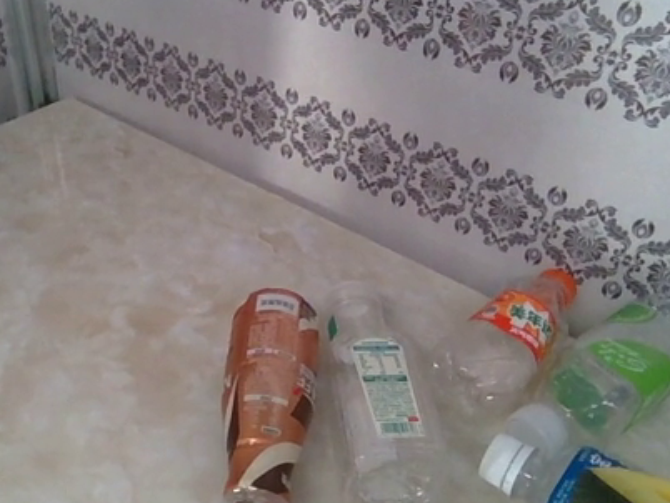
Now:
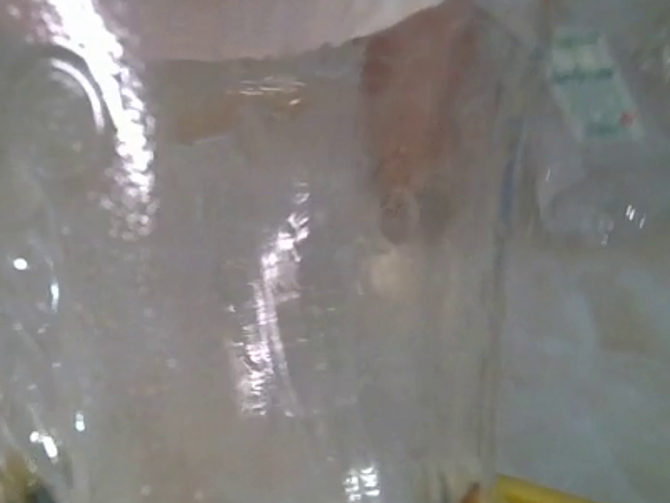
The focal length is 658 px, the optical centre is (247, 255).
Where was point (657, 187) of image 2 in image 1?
[437, 472]
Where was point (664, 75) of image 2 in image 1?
[449, 375]
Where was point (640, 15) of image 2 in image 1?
[442, 313]
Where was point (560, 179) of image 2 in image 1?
[366, 462]
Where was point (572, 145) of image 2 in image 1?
[374, 437]
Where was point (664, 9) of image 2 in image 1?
[459, 309]
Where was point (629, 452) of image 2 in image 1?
out of view
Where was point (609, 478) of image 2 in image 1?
out of view
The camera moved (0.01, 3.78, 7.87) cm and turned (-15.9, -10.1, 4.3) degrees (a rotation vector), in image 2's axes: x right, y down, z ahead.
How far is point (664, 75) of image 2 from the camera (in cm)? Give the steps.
In image 1: (449, 375)
Lens distortion: small
Without the rotation = (449, 375) rotated by (15.9, 10.1, -4.3) degrees = (585, 172)
Disparity in y = 172 − 75 = 97 px
Pixels from centre = 172 − 255 = -83 px
Depth = (focal length × move down − pixels from centre × move ahead) / disparity = (658 × 3.78 − (-83) × 7.87) / 97 = (2487.24 − (-653.21)) / 97 = 3140.45 / 97 = 32.4 cm
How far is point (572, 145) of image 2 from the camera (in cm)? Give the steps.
In image 1: (374, 437)
Lens distortion: small
Without the rotation = (374, 437) rotated by (15.9, 10.1, -4.3) degrees = (500, 240)
Disparity in y = 240 − 145 = 95 px
Pixels from centre = 240 − 255 = -15 px
Depth = (focal length × move down − pixels from centre × move ahead) / disparity = (658 × 3.78 − (-15) × 7.87) / 95 = (2487.24 − (-118.05)) / 95 = 2605.29 / 95 = 27.4 cm
